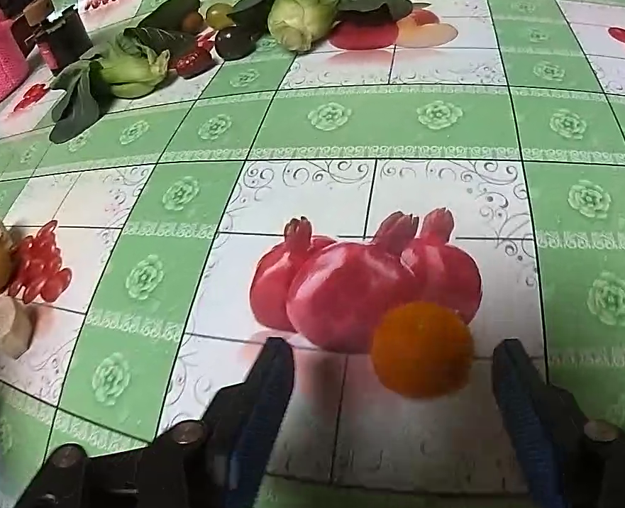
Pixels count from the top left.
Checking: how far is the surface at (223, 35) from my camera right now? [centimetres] 28.3 cm from the camera.
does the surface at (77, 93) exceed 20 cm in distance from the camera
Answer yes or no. yes
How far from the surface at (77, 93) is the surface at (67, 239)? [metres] It comes to 0.140 m.
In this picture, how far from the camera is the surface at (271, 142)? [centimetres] Roughly 22.3 cm from the viewpoint.
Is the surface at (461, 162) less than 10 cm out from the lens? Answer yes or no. no
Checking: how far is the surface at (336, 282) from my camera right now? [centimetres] 16.6 cm or so.
